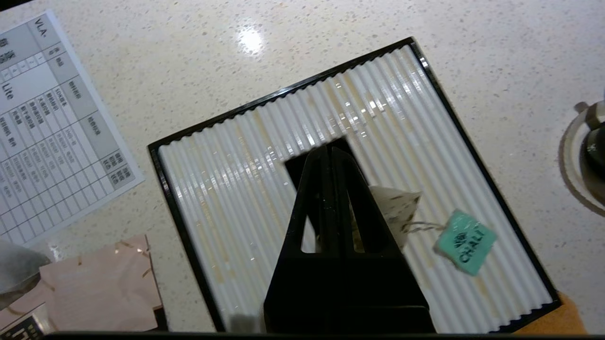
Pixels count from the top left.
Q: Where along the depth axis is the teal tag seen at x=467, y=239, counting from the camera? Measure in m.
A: about 0.125 m
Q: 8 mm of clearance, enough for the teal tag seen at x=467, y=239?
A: no
